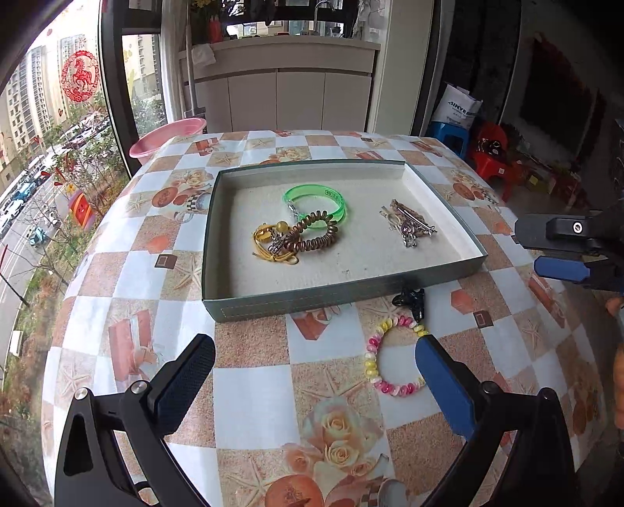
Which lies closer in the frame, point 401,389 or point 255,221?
point 401,389

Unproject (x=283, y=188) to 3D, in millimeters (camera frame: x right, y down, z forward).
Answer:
(-44, -110, 325)

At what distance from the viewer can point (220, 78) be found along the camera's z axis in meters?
1.006

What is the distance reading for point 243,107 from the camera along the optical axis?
119.8cm

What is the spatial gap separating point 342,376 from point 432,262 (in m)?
0.164

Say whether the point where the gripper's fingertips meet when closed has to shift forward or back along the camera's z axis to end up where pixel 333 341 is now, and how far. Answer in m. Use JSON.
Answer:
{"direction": "forward", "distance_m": 0.062}

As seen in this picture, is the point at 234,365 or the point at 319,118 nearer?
the point at 234,365

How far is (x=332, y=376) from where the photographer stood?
17.3cm

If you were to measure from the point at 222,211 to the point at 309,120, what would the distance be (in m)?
1.364

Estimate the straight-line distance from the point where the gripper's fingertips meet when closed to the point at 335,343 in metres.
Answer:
0.070

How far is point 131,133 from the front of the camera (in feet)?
2.539

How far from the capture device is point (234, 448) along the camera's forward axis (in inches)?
5.13

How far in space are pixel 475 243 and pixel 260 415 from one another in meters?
0.280

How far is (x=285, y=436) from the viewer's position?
14.1 cm

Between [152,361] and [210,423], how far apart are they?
0.244 ft

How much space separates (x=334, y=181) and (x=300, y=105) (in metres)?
1.252

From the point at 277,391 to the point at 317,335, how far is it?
0.058 m

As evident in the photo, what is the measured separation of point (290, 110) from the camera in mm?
1260

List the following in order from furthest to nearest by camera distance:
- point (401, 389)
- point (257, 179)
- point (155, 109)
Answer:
point (155, 109) → point (257, 179) → point (401, 389)

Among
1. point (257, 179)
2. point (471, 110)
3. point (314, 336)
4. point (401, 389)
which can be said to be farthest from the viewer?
point (471, 110)

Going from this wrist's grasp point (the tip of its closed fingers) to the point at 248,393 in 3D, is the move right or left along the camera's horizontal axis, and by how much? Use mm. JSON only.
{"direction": "left", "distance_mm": 50}

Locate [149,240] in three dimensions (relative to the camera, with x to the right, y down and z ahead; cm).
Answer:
(-20.3, -3.3, 24.4)

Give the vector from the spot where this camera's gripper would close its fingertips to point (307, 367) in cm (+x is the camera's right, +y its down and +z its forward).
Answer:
(-0.5, 4.4, 4.6)

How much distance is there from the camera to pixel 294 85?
3.716 ft

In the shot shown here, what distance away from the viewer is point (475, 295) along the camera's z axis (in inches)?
8.96

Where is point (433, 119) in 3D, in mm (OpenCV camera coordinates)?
(820, -1016, 1284)

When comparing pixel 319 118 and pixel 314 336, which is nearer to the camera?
pixel 314 336
